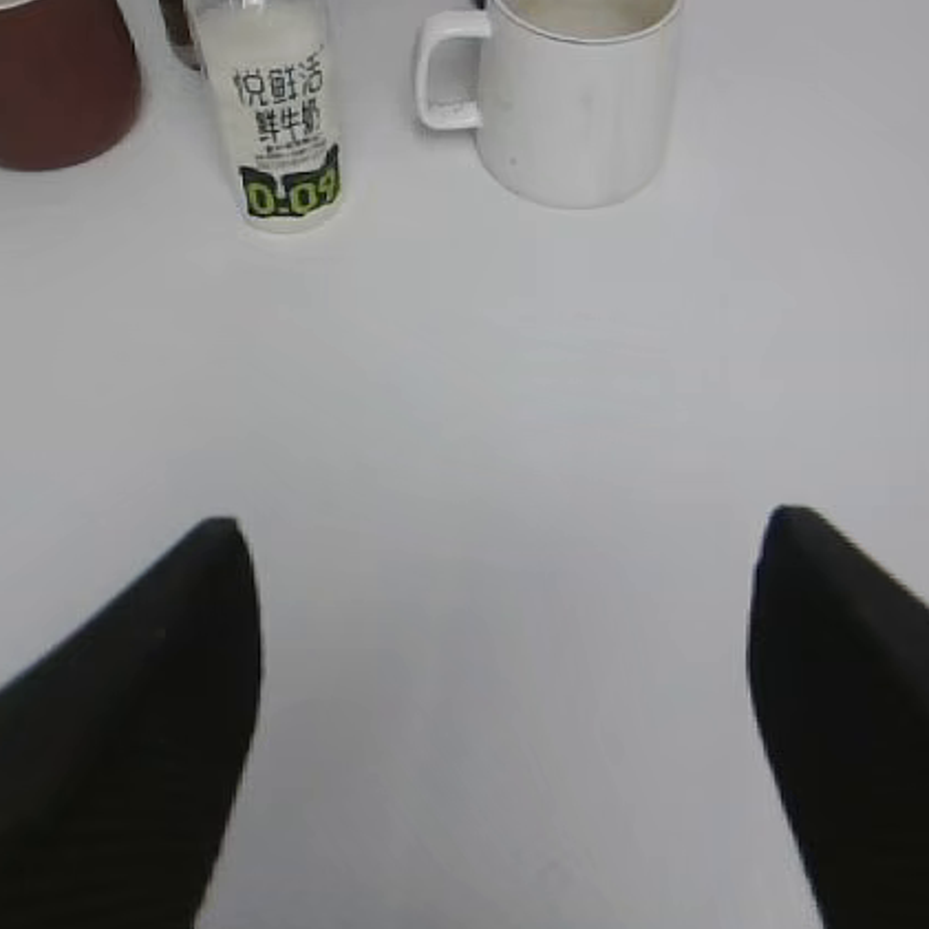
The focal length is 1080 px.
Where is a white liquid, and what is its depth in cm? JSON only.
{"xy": [265, 60], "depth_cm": 38.7}
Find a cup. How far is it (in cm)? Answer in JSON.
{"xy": [20, 49], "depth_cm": 43.2}
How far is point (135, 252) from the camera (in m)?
0.451
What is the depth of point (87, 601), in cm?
36.0
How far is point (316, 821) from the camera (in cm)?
32.1
